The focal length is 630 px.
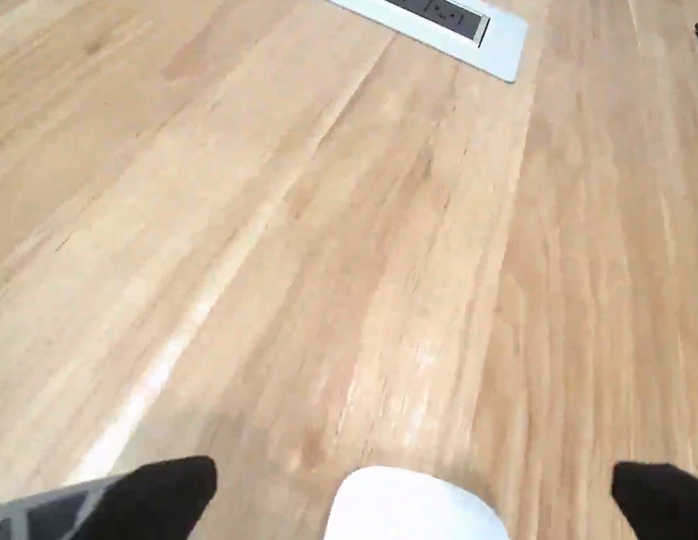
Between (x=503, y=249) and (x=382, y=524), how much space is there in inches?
5.98

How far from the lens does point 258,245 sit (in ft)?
0.813

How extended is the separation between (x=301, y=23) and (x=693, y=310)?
280mm

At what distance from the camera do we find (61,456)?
0.172 m

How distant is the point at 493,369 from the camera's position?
0.236 metres

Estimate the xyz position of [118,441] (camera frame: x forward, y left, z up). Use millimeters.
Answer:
(179, 68, -49)

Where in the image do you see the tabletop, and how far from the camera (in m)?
(153, 231), 0.237 m

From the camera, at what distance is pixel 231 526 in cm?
17.2

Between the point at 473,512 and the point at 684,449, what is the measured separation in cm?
10.6

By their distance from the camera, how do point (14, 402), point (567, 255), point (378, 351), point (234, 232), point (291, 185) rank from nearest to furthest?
1. point (14, 402)
2. point (378, 351)
3. point (234, 232)
4. point (291, 185)
5. point (567, 255)

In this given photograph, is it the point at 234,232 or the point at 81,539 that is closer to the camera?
the point at 81,539

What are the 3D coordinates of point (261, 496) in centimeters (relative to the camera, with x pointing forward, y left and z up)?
(18.0, 2.6, -6.6)

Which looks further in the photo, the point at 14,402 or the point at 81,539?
the point at 14,402

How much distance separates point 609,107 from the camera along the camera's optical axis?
43.6cm

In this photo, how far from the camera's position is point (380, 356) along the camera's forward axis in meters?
0.226

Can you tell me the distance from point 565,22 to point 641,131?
16.5 cm

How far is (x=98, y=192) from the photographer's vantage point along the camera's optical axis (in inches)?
9.55

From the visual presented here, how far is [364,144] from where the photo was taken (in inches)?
12.35
